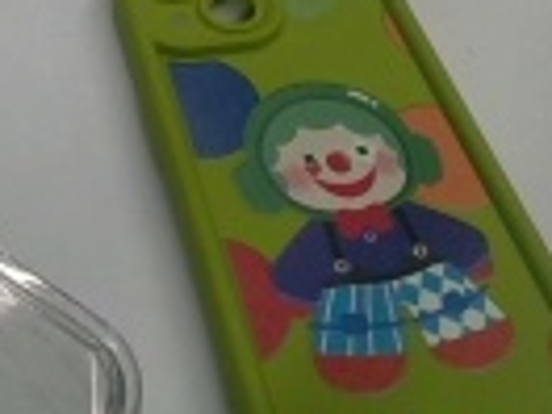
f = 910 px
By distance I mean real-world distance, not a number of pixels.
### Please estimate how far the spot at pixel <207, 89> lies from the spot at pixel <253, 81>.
~12 mm

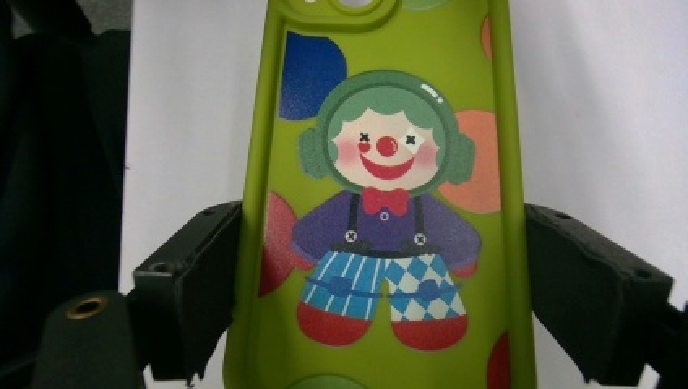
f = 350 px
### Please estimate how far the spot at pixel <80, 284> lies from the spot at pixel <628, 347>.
~344 mm

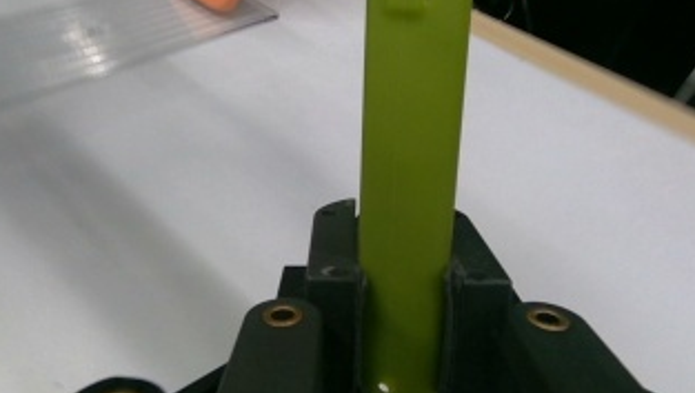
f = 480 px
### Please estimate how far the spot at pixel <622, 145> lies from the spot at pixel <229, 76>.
~256 mm

